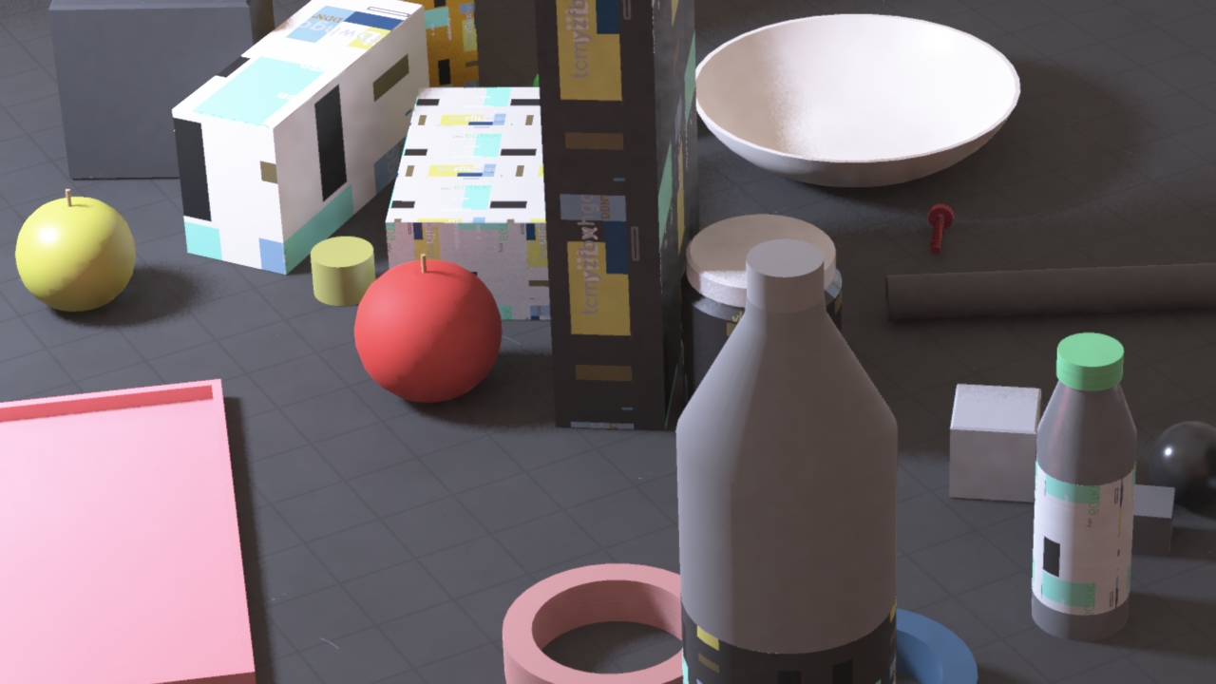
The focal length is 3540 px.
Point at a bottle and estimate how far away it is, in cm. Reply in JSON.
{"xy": [788, 496], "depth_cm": 136.9}
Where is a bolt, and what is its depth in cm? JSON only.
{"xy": [940, 223], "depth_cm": 200.4}
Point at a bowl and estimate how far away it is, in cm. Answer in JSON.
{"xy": [855, 98], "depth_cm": 215.1}
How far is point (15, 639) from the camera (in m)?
1.70
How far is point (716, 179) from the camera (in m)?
2.08
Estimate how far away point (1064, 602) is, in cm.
166.2
